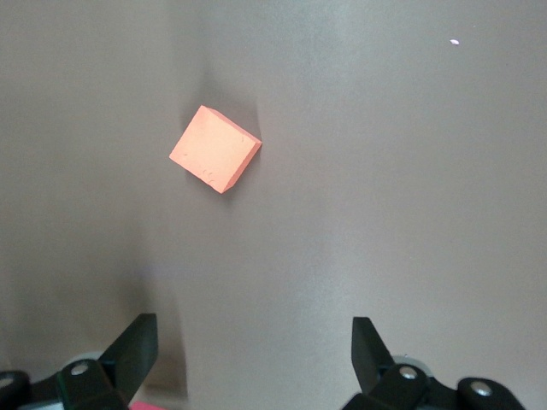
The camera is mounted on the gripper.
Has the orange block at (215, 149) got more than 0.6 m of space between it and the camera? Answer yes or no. No
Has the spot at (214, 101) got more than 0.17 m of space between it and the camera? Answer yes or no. Yes
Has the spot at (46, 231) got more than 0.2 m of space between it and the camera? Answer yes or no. Yes
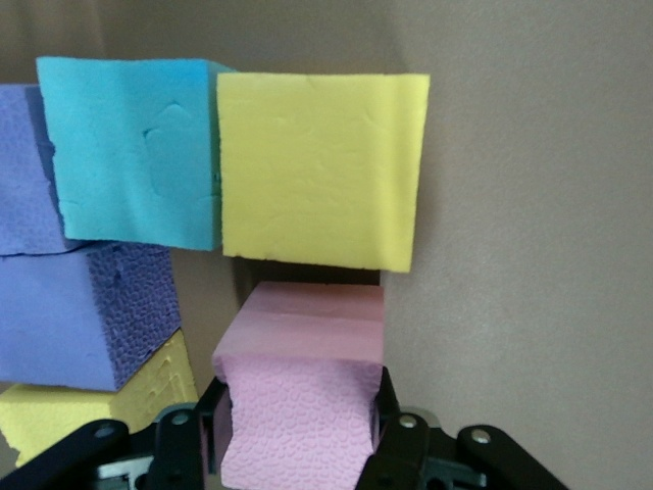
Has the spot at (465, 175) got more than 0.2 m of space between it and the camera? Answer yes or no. No
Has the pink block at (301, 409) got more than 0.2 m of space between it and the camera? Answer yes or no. No
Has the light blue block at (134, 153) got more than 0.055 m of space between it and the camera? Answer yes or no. Yes
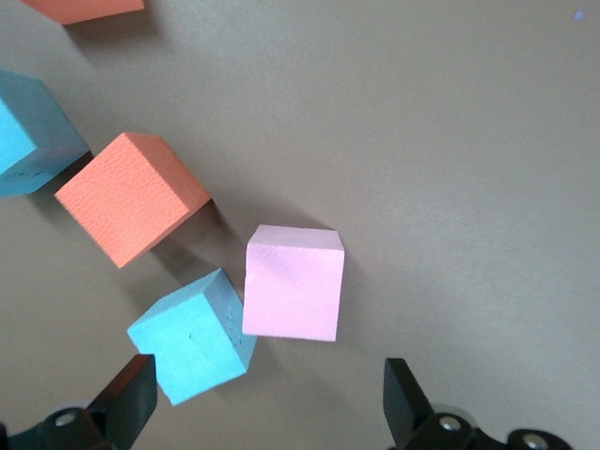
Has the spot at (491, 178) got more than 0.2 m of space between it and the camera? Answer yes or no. Yes
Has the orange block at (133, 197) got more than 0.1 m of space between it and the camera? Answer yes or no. Yes
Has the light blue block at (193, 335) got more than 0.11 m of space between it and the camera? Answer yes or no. Yes
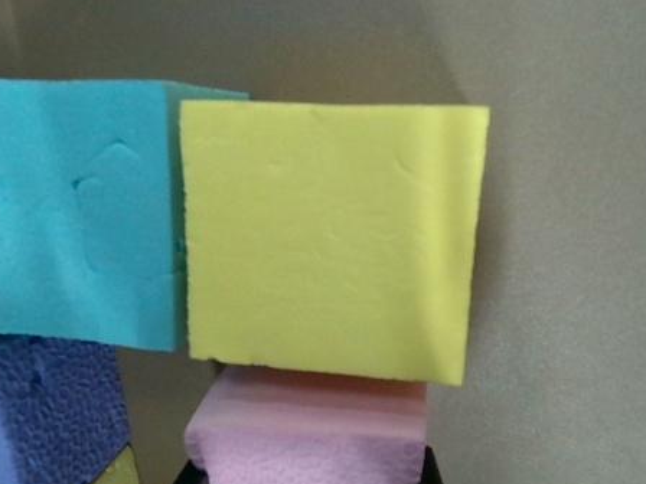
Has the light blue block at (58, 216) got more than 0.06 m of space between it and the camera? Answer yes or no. Yes
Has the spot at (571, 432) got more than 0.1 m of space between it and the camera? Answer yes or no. Yes
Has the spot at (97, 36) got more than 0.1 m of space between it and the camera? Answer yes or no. Yes
